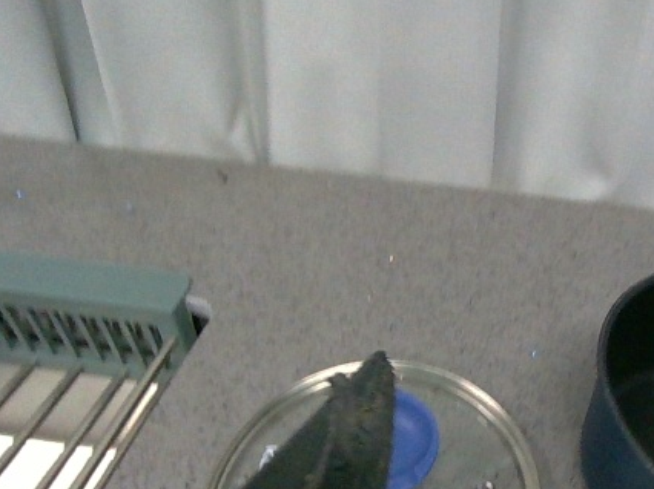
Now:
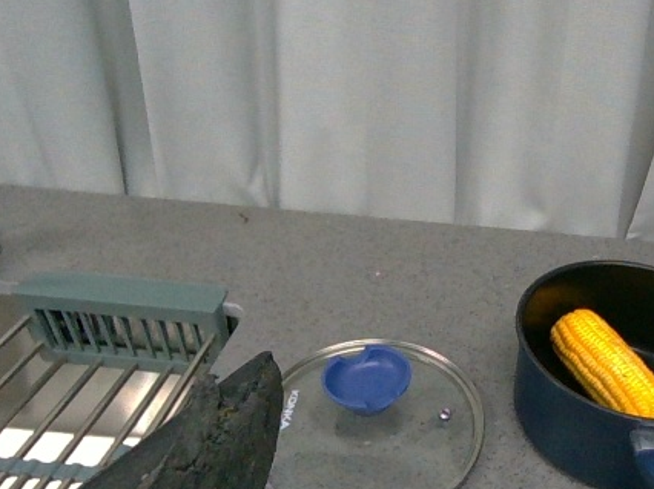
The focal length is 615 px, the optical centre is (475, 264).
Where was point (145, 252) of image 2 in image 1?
[92, 221]
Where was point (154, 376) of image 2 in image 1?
[104, 381]
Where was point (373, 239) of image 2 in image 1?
[387, 210]
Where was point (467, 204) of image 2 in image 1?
[507, 164]
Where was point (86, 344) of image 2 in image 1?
[15, 339]
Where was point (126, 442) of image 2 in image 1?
[51, 488]
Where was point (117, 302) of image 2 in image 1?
[48, 294]
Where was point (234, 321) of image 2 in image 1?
[200, 321]
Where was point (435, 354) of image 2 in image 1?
[470, 388]
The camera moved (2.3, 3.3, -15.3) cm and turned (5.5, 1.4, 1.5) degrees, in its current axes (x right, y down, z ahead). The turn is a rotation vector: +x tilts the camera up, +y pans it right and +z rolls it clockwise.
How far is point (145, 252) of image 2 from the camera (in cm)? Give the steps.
In image 1: (92, 221)
Lens distortion: small
With the camera's turn undone = (92, 221) rotated by (-5.5, -1.4, -1.5) degrees = (71, 290)
Shift in x = 71 - 145 = -74 px
Pixels from centre = 71 - 475 = -404 px
Depth = (focal length * move right - pixels from centre * move ahead) / shift = (615 * 2.3 - (-404) * (-15.3)) / (-74) = (1414.5 - 6181.2) / (-74) = -4766.7 / (-74) = 64.4 cm
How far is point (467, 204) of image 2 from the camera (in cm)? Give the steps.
In image 1: (507, 164)
Lens distortion: small
With the camera's turn undone = (507, 164) rotated by (-5.5, -1.4, -1.5) degrees = (490, 223)
Shift in x = 490 - 467 = 23 px
Pixels from centre = 490 - 475 = 15 px
Depth = (focal length * move right - pixels from centre * move ahead) / shift = (615 * 2.3 - 15 * (-15.3)) / 23 = (1414.5 - (-229.5)) / 23 = 1644 / 23 = 71.5 cm
